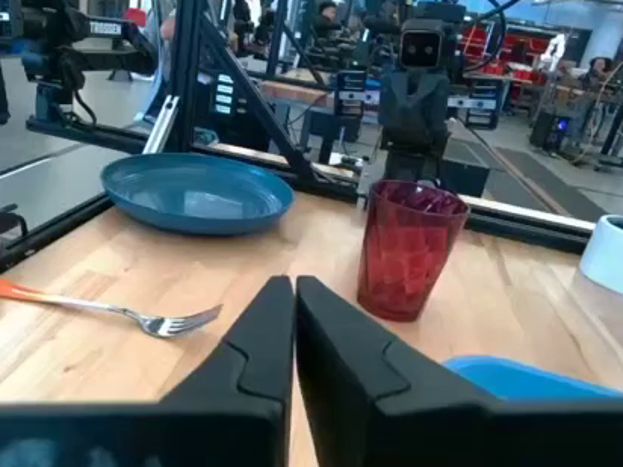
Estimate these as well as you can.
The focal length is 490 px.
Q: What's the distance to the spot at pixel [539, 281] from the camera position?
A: About 0.624 m.
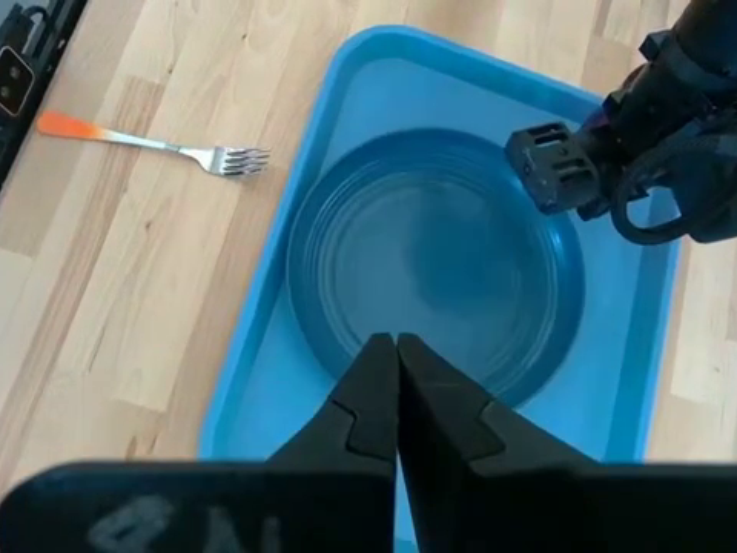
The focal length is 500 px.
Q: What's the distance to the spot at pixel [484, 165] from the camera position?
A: About 0.449 m.
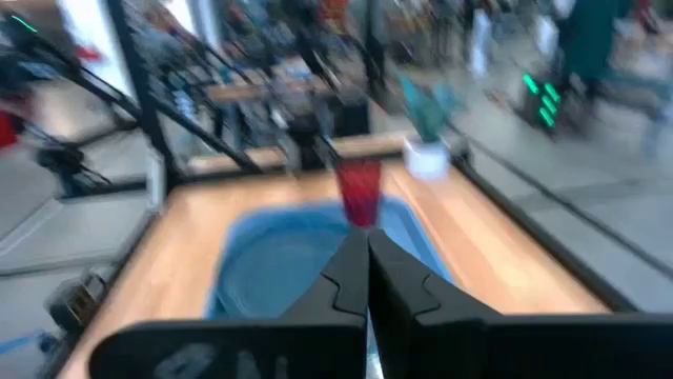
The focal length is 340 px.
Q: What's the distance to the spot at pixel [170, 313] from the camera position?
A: About 0.489 m.
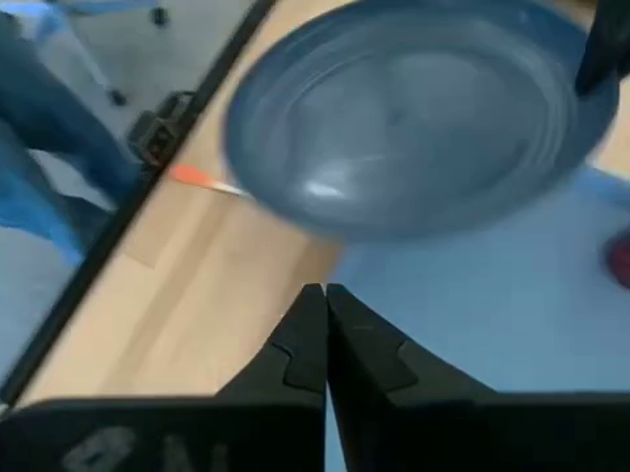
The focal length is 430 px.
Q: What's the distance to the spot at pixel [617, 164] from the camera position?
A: About 0.482 m.
